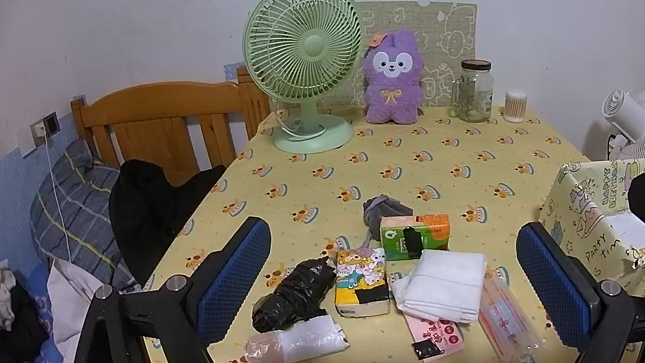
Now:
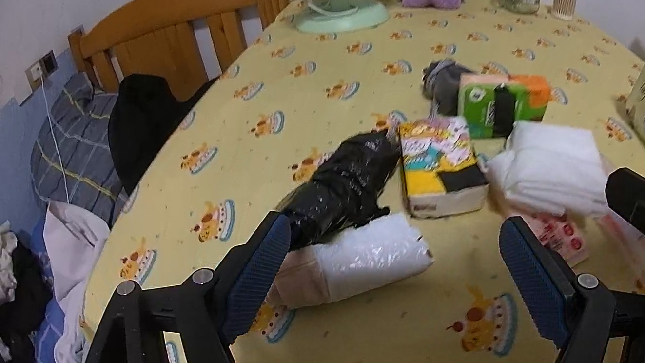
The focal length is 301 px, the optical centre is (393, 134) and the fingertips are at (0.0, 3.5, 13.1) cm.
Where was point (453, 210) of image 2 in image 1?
[367, 313]
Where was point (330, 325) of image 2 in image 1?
out of view
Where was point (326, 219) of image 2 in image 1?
[283, 317]
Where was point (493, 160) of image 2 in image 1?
[397, 281]
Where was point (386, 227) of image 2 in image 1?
[319, 323]
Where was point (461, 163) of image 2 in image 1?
[374, 283]
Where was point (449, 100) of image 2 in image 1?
[377, 232]
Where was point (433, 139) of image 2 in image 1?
[358, 266]
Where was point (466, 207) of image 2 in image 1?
[377, 312]
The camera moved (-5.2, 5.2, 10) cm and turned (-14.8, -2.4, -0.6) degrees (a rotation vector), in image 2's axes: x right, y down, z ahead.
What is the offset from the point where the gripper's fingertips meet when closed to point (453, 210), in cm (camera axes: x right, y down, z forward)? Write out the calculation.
Same point in image 1: (367, 313)
Lens distortion: too large to triangulate
Depth ~ 18.2 cm
Right of the camera ~ 3.8 cm
Down from the camera ~ 4.8 cm
Offset = (right, down, depth) - fingertips = (3.8, 4.8, 18.2) - (0.0, 3.5, 13.1) = (3.8, 1.3, 5.1) cm
Between the fingers? no
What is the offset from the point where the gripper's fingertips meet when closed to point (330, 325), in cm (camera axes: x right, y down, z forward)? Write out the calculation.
Same point in image 1: out of view, so can't triangulate
Depth ~ 13.1 cm
Right of the camera ~ -3.2 cm
Down from the camera ~ 9.9 cm
Offset = (right, down, depth) - fingertips = (-3.2, 9.9, 13.1) - (0.0, 3.5, 13.1) = (-3.2, 6.4, 0.0) cm
Between the fingers? no
